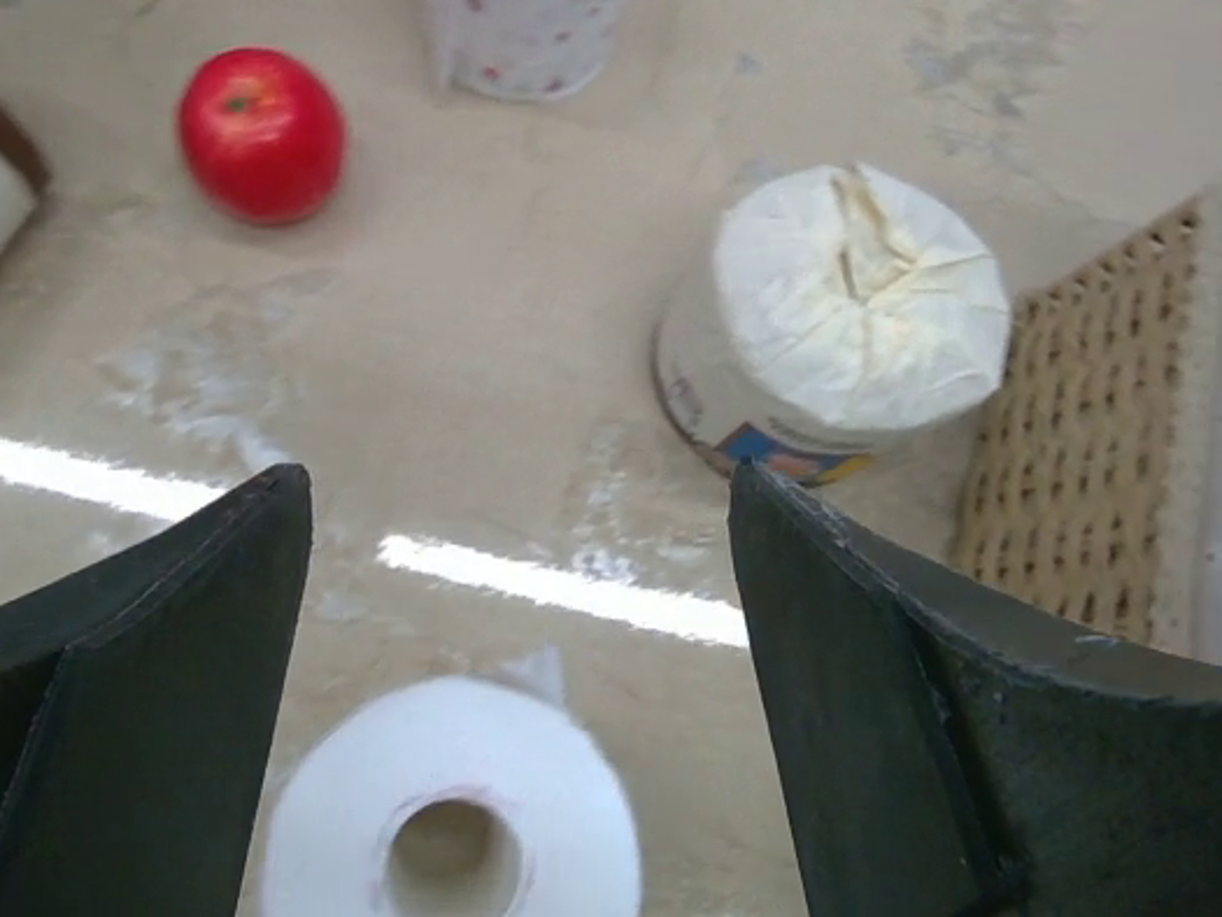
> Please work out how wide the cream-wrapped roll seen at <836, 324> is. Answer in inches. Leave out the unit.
5.7
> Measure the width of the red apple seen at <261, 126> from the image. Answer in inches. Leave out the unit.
3.0
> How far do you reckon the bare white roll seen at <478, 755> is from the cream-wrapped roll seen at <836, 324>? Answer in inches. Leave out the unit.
7.5
